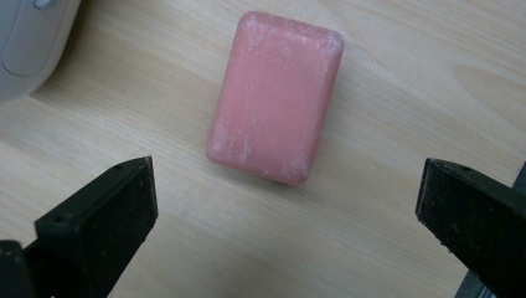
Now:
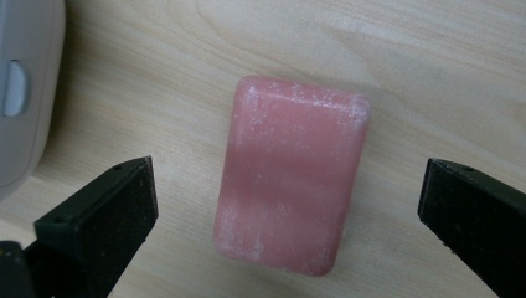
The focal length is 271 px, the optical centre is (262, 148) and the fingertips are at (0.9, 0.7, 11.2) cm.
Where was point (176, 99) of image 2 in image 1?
[183, 40]
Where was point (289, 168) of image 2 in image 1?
[277, 83]
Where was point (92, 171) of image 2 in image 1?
[98, 99]
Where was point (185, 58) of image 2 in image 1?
[193, 6]
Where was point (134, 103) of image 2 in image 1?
[145, 40]
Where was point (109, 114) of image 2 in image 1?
[121, 49]
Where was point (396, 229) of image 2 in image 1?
[360, 162]
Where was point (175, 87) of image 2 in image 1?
[183, 29]
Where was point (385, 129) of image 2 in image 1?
[355, 77]
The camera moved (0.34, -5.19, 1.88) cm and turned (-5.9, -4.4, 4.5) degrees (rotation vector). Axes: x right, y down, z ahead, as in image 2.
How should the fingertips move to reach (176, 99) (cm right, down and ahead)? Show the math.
Same point in image 1: (183, 40)
Lens distortion: small
Without the rotation = (183, 40) rotated by (5.9, 4.4, -4.5) degrees = (193, 15)
Shift in y = 15 − 99 = -84 px
Pixels from centre = 15 − 148 = -133 px
Depth = (focal length × move down − pixels from centre × move ahead) / shift = (271 × (-5.19) − (-133) × 1.88) / (-84) = (-1406.49 − (-250.04)) / (-84) = -1156.45 / (-84) = 13.8 cm
Right of the camera = (x − centre x) × depth / focal length = (176 − 262) × 13.8 / 271 = -4.4 cm
Down from the camera = (y − centre y) × depth / focal length = (99 − 148) × 13.8 / 271 = -2.5 cm
Offset = (right, down, depth) − fingertips = (-4.4, -2.5, 13.8) − (0.9, 0.7, 11.2) = (-5.3, -3.2, 2.6) cm
Is that point where the fingertips would close? no
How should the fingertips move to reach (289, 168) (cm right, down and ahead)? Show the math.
Same point in image 1: (277, 83)
Lens distortion: small
Without the rotation = (277, 83) rotated by (5.9, 4.4, -4.5) degrees = (292, 50)
Shift in y = 50 − 168 = -118 px
Pixels from centre = 50 − 148 = -98 px
Depth = (focal length × move down − pixels from centre × move ahead) / shift = (271 × (-5.19) − (-98) × 1.88) / (-118) = (-1406.49 − (-184.24)) / (-118) = -1222.25 / (-118) = 10.4 cm
Right of the camera = (x − centre x) × depth / focal length = (289 − 262) × 10.4 / 271 = 1.0 cm
Down from the camera = (y − centre y) × depth / focal length = (168 − 148) × 10.4 / 271 = 0.8 cm
Offset = (right, down, depth) − fingertips = (1.0, 0.8, 10.4) − (0.9, 0.7, 11.2) = (0.1, 0.1, -0.8) cm
Is that point where the fingertips would close? yes
